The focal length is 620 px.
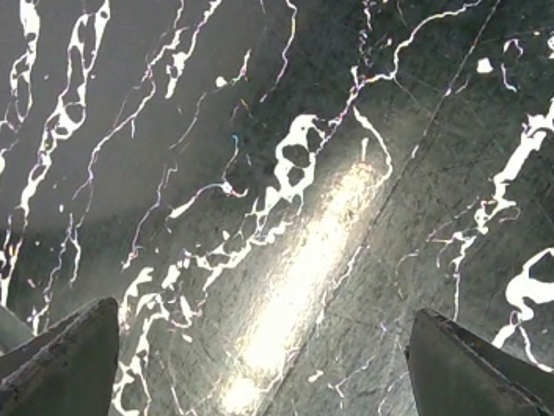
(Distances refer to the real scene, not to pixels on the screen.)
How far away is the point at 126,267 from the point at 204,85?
11.5 centimetres

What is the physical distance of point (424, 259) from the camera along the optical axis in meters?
0.285

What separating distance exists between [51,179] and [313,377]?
8.26 inches

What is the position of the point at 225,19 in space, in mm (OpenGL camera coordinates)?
(-28, 102, -340)

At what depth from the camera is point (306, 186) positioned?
0.313 m

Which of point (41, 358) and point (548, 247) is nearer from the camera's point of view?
point (41, 358)

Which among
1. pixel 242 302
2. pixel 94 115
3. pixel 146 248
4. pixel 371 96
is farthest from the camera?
pixel 94 115

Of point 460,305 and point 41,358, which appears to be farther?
point 460,305

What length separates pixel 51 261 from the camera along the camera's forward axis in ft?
1.266

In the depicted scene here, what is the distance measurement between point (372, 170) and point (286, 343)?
97 millimetres

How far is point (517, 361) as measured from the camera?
4.06 inches

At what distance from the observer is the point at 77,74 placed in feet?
1.260

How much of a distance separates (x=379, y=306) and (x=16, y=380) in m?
0.220

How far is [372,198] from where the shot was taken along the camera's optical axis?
11.71 inches

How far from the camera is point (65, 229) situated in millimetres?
382

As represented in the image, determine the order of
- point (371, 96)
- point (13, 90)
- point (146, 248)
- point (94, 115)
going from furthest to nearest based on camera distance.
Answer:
point (13, 90) → point (94, 115) → point (146, 248) → point (371, 96)

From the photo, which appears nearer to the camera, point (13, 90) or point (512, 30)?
point (512, 30)

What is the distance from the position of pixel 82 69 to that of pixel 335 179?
0.599ft

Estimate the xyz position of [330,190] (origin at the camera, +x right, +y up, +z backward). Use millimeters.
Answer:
(26, 8, -307)

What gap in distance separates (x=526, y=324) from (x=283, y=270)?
0.386ft

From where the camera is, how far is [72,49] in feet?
1.271

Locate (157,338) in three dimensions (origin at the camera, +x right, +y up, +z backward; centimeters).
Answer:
(-6.8, -7.4, -34.7)

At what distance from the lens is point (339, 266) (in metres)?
0.302
